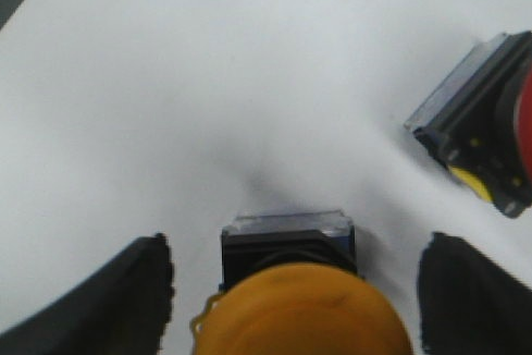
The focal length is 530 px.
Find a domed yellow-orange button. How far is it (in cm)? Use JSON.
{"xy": [304, 347], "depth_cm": 8.7}
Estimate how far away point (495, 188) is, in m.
0.123
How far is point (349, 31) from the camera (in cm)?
15.9
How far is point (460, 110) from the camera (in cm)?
12.7
